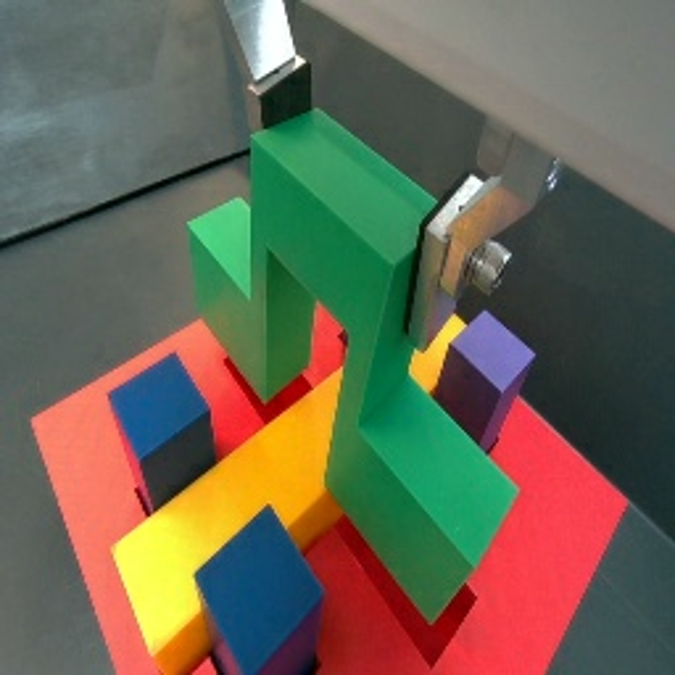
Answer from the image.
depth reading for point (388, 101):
36.9 centimeters.
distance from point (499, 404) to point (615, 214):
15.1 centimeters.
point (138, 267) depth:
37.0 centimeters.
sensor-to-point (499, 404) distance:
19.4 centimeters.
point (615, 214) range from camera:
26.4 centimeters.
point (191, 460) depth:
17.1 centimeters.
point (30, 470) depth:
25.6 centimeters.
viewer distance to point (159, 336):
32.7 centimeters.
